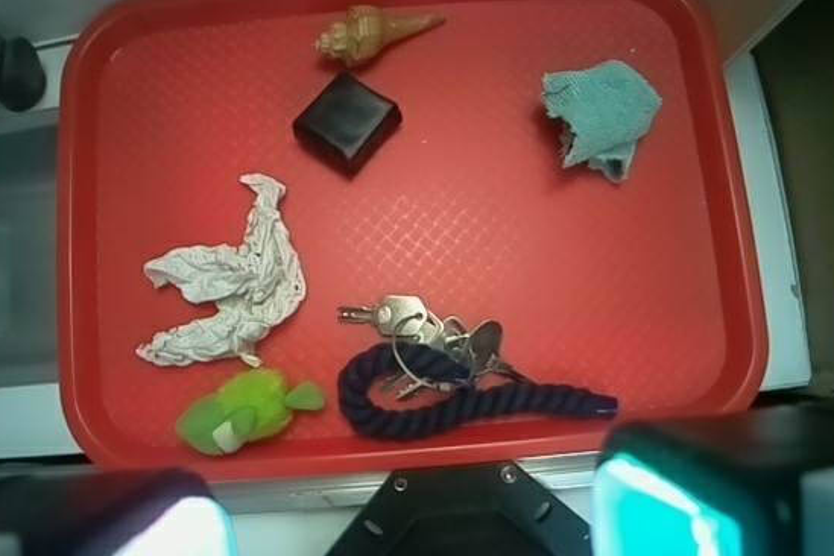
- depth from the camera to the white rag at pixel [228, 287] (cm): 27
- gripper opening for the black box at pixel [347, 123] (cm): 4
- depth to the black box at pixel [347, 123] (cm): 28
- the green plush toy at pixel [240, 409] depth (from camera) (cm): 27
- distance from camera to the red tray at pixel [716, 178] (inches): 12
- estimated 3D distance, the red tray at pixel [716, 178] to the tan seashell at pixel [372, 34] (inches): 9
